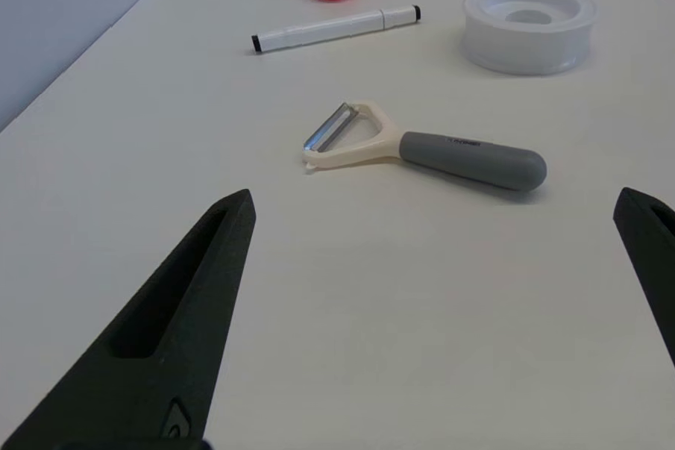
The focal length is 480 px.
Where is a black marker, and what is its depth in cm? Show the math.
Location: (336, 27)
Opposite edges: (253, 45), (419, 13)
Size in the image = sqrt((419 - 253)^2 + (45 - 13)^2) = 169 px
Actual size: about 15.4 cm
Distance from the camera = focal length * actual size / size in the image = 480 * 15.4 / 169 = 43.7 cm
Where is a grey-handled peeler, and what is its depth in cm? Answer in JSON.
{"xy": [421, 148], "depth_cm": 28.3}
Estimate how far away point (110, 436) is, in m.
0.062
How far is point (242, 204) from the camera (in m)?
0.113
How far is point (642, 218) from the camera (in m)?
0.109
